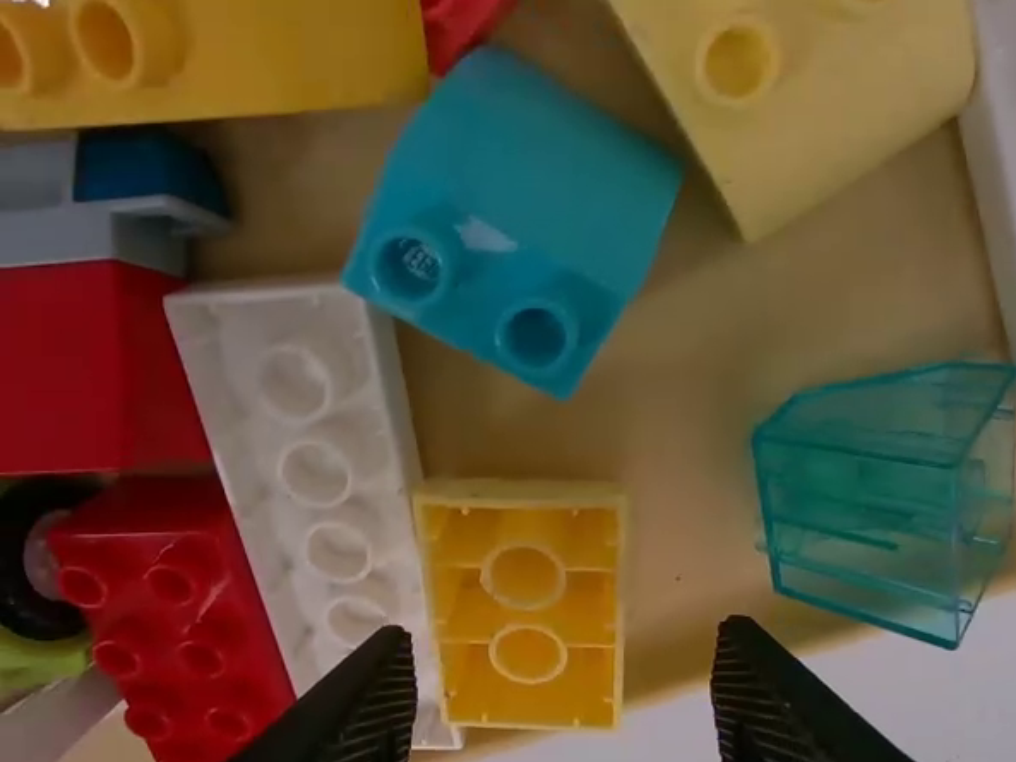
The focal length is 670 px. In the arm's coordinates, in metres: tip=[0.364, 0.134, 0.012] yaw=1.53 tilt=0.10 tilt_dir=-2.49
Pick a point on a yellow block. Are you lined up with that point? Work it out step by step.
Yellow block: at (523, 607)
Spot straight below the gripper: (572, 585)
Offset right in the picture ≈ -0.008 m
Offset up in the picture ≈ -0.003 m
Picture right, in the arm's axes = (cos(yaw), sin(yaw)) = (cos(1.53), sin(1.53)) = (0.041, 0.999)
Picture up, in the arm's axes = (-sin(yaw), cos(yaw)) = (-0.999, 0.041)
Move = offset right × picture right + offset up × picture up = -0.008 × (0.041, 0.999) + (-0.003) × (-0.999, 0.041) = (0.003, -0.008) m
Goal = tip + move = (0.364, 0.134) + (0.003, -0.008) = (0.367, 0.126) m
Distance to move = √(0.003² + (-0.008)²) = 0.009 m
Lined up (within 0.02 m)? 0.009 < 0.02, so yes
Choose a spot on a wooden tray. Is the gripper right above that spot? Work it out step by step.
Wooden tray: at (684, 497)
Spot straight below the gripper: (572, 585)
Offset right in the picture ≈ 0.020 m
Offset up in the picture ≈ 0.009 m
Picture right, in the arm's axes = (cos(yaw), sin(yaw)) = (cos(1.53), sin(1.53)) = (0.041, 0.999)
Picture up, in the arm's axes = (-sin(yaw), cos(yaw)) = (-0.999, 0.041)
Move = offset right × picture right + offset up × picture up = 0.020 × (0.041, 0.999) + 0.009 × (-0.999, 0.041) = (-0.008, 0.020) m
Goal = tip + move = (0.364, 0.134) + (-0.008, 0.020) = (0.356, 0.154) m
Distance to move = √((-0.008)² + 0.020²) = 0.022 m
Lined up (within 0.02 m)? 0.022 ≥ 0.02, so no
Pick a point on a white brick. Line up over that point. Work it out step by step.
White brick: at (317, 464)
Spot straight below the gripper: (572, 585)
Offset right in the picture ≈ -0.042 m
Offset up in the picture ≈ 0.019 m
Picture right, in the arm's axes = (cos(yaw), sin(yaw)) = (cos(1.53), sin(1.53)) = (0.041, 0.999)
Picture up, in the arm's axes = (-sin(yaw), cos(yaw)) = (-0.999, 0.041)
Move = offset right × picture right + offset up × picture up = -0.042 × (0.041, 0.999) + 0.019 × (-0.999, 0.041) = (-0.021, -0.041) m
Goal = tip + move = (0.364, 0.134) + (-0.021, -0.041) = (0.343, 0.093) m
Distance to move = √((-0.021)² + (-0.041)²) = 0.046 m
Lined up before moving (within 0.02 m)? 0.046 ≥ 0.02, so no
